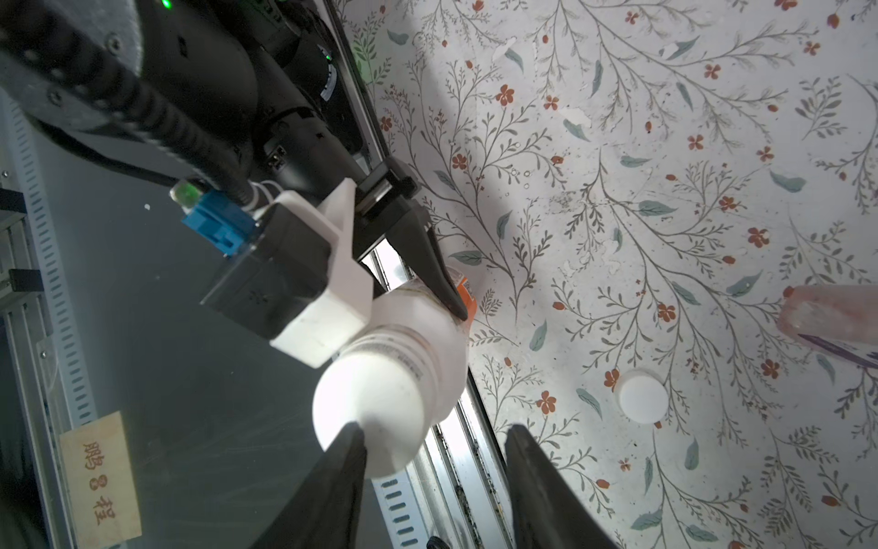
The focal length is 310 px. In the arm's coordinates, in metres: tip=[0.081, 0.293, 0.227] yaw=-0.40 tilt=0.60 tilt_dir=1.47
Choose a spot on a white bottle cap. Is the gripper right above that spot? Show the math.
White bottle cap: at (376, 387)
Spot straight below the gripper: (478, 348)
Offset right in the image ≈ -0.023 m
Offset up in the image ≈ 0.013 m (measured parallel to the ground, though from here the point appears below the landing spot)
Image right, in the arm's axes = (cos(yaw), sin(yaw)) = (cos(-0.40), sin(-0.40)) = (0.921, -0.389)
Image up, in the arm's axes = (-sin(yaw), cos(yaw)) = (0.389, 0.921)
Move = offset right * image right + offset up * image up = -0.023 * (0.921, -0.389) + 0.013 * (0.389, 0.921) = (-0.016, 0.021) m
Target = tip + move = (0.081, 0.293) + (-0.016, 0.021) = (0.065, 0.314) m
Distance to move = sqrt((-0.016)^2 + 0.021^2) = 0.026 m
Lined up (within 0.02 m)? 0.026 >= 0.02, so no
